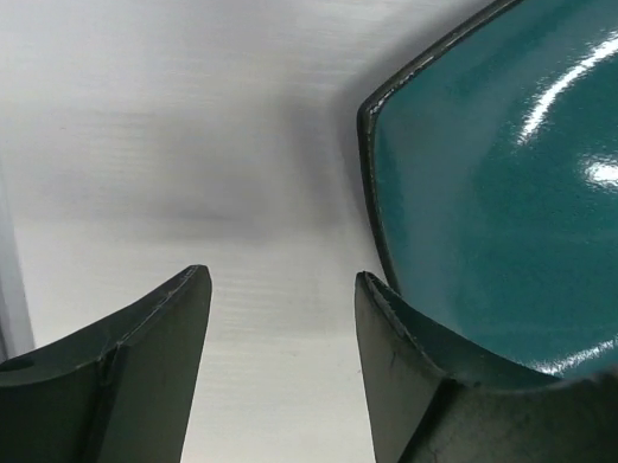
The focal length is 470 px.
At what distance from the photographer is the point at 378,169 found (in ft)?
0.482

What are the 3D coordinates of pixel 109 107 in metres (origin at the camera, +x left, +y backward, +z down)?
(0.062, -0.143, -0.039)

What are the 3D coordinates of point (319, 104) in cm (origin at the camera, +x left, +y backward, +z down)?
(-0.3, -15.0, -4.1)

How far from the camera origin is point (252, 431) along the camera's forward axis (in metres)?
0.229

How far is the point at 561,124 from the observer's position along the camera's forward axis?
0.146 metres

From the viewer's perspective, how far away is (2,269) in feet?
0.559

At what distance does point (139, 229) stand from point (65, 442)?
11.3 cm

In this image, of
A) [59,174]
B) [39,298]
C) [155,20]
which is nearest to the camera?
[155,20]

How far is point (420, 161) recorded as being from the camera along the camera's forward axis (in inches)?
5.83

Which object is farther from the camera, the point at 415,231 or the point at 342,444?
the point at 342,444

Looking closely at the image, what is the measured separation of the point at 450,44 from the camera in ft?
0.416

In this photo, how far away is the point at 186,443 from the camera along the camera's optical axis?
22.9cm

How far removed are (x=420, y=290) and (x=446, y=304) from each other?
0.044ft

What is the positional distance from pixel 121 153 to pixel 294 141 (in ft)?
0.187

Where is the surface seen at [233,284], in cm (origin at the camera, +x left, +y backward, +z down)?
(3.0, -18.3, 2.1)

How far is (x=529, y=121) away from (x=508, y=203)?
2.9 cm

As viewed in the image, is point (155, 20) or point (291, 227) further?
point (291, 227)

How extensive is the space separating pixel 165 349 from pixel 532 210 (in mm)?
128

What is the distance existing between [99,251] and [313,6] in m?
0.113

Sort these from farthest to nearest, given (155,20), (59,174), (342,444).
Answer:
(342,444) > (59,174) > (155,20)

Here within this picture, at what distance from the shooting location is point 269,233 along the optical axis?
17.2cm

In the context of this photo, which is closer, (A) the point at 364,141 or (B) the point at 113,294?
(A) the point at 364,141

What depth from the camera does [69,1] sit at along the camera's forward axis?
12.7 centimetres
